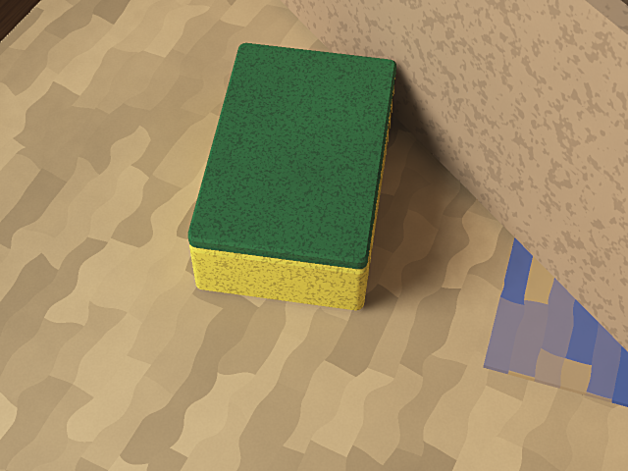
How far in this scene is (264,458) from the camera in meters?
0.344

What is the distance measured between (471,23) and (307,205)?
8.4 centimetres

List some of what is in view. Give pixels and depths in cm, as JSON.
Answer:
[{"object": "sponge", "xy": [294, 177], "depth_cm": 36.9}]

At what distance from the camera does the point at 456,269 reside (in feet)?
1.273

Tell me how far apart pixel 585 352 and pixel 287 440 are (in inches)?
4.34

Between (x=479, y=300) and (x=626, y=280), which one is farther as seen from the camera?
(x=479, y=300)

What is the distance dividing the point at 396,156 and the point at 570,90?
10.9 cm

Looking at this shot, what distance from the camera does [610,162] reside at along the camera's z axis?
32.2 cm

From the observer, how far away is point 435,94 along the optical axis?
1.287ft

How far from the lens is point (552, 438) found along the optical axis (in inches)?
13.75

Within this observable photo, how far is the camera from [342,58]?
15.84 inches

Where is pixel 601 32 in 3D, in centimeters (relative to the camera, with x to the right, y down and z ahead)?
(8.3, -5.8, 29.6)

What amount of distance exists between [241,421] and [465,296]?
0.095m

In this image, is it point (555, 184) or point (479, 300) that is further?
point (479, 300)

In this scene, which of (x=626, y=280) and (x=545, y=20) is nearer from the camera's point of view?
(x=545, y=20)

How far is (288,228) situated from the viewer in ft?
1.168

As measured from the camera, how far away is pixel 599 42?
0.981ft

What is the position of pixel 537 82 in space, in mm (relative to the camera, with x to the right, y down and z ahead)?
(72, -50, 334)
